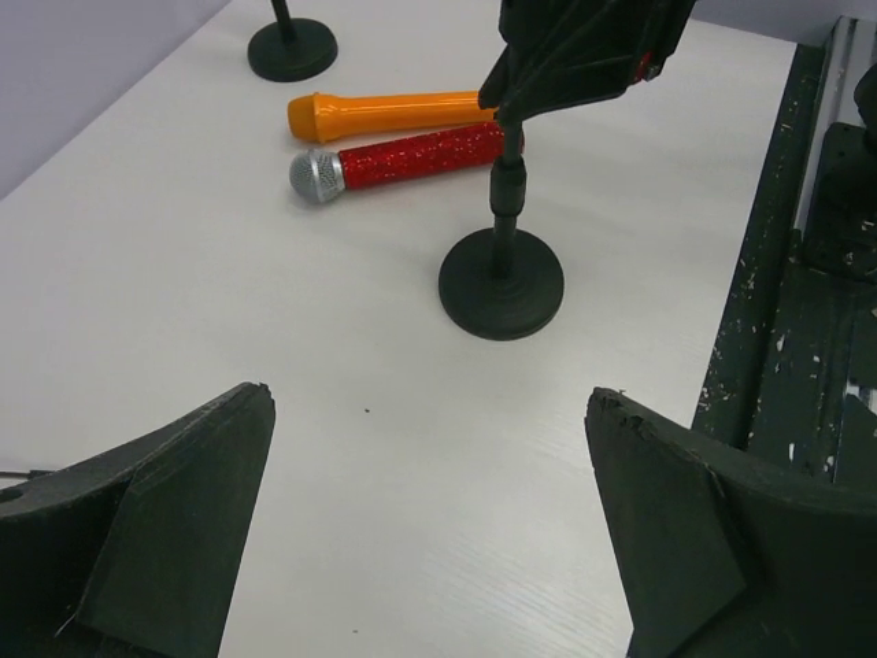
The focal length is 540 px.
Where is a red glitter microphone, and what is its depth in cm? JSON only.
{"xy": [321, 174], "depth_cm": 50.0}
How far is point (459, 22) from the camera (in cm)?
67.9
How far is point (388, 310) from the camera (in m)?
0.473
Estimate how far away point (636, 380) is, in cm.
43.4
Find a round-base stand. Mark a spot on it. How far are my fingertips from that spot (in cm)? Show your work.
Where the fingertips would meet: pixel (427, 397), depth: about 14.9 cm
Round-base stand: pixel (498, 309), depth: about 45.5 cm
Ahead = object depth - fingertip depth = 45.5 - 14.9 = 30.6 cm
Right of the fingertips: about 5.3 cm
Down from the fingertips: about -3.7 cm
Total distance = sqrt(ahead^2 + right^2 + down^2) = sqrt(30.6^2 + 5.3^2 + (-3.7)^2) = 31.3 cm
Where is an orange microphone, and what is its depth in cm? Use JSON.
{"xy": [321, 117], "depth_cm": 54.4}
